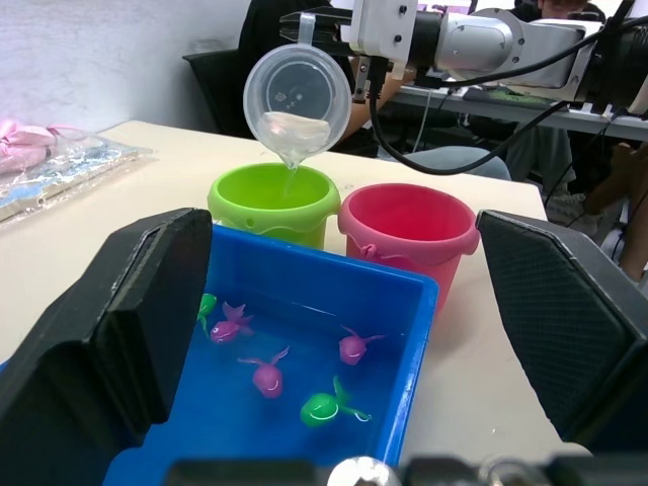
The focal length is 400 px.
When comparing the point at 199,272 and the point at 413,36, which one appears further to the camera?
the point at 413,36

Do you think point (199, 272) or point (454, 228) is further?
point (454, 228)

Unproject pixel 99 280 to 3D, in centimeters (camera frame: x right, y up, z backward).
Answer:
(-3.5, -0.6, -6.2)

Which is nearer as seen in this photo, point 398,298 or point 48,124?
point 398,298

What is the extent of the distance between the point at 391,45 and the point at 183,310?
0.911 feet

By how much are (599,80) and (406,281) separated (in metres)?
0.207

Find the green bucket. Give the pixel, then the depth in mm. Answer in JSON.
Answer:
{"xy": [271, 200], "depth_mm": 380}

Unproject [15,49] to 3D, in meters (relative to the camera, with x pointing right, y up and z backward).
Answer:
(-0.490, 0.306, -0.629)

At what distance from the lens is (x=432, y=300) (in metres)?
0.242

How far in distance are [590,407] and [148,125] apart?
2.488 ft

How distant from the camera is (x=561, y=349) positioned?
0.221 ft

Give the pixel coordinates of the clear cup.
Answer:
(298, 97)

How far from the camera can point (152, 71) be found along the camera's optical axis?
0.860 meters

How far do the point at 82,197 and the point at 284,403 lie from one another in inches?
16.72

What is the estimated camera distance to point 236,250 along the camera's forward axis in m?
0.301

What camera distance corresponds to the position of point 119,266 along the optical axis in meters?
0.064

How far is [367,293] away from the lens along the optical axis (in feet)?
0.901

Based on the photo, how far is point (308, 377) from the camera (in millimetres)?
269

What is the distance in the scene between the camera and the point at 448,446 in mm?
238
